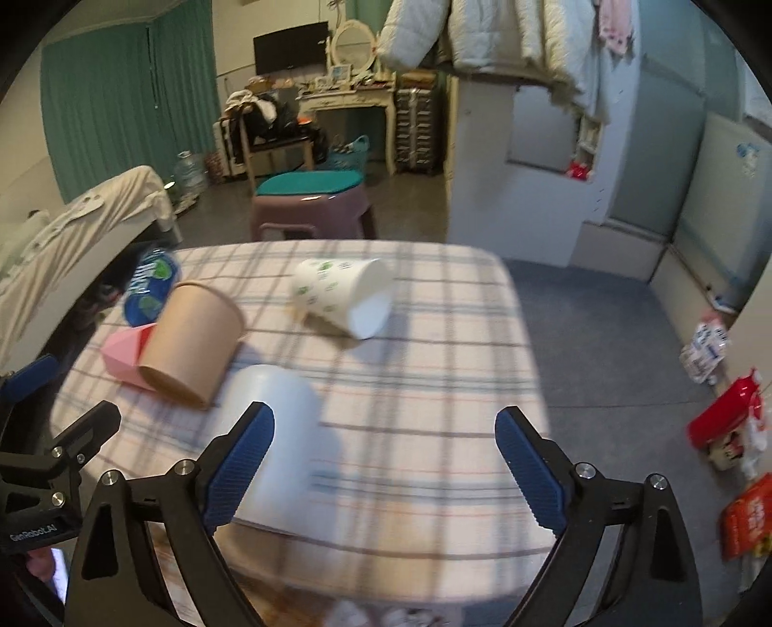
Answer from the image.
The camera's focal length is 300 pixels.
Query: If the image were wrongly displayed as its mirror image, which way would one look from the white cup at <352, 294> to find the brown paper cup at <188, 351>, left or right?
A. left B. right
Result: B.
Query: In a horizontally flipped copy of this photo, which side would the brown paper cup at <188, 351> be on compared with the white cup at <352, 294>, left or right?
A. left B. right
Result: B.
